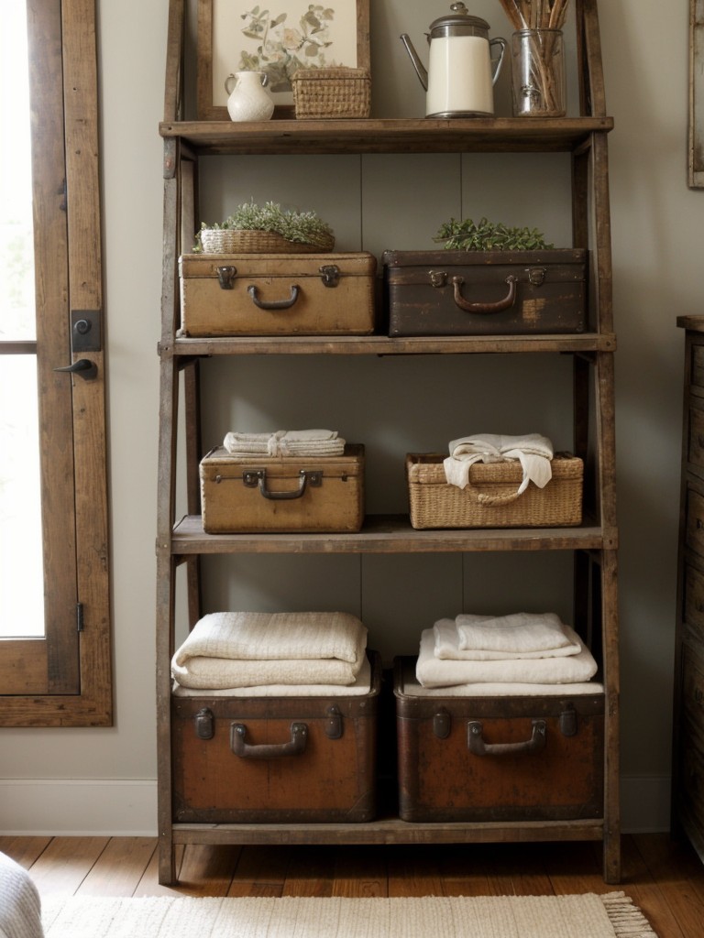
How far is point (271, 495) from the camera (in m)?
2.389
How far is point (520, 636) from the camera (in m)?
2.461
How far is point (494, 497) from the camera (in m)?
2.400
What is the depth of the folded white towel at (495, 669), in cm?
240.4
